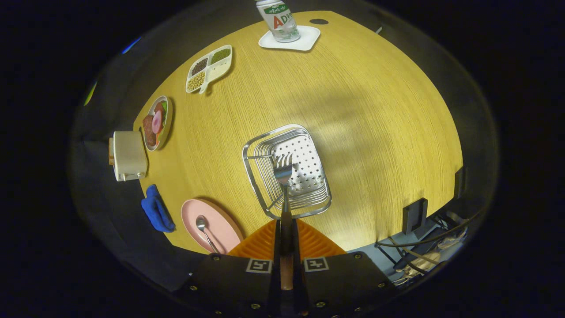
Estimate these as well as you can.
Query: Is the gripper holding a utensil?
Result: Yes, a fork.
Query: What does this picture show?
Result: A fisheye view from a robot gripper holding a fork over a metal basket on a wooden table, with dishes and other items around it.
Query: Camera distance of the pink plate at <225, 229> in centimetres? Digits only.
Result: 29.0
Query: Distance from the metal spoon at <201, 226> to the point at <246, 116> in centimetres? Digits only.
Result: 32.2
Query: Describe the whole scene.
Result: A gripper with orange fingers holds a fork over a metal wire basket on a light wooden table. Around the left and far sides are a pink plate with a spoon, a blue cloth, a white container, a dish with colourful contents, a divided tray and a can on a white coaster. Cables and dark objects are visible near the lower right, and the fisheye image is surrounded by black.
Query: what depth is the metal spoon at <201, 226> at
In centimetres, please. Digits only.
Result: 29.2
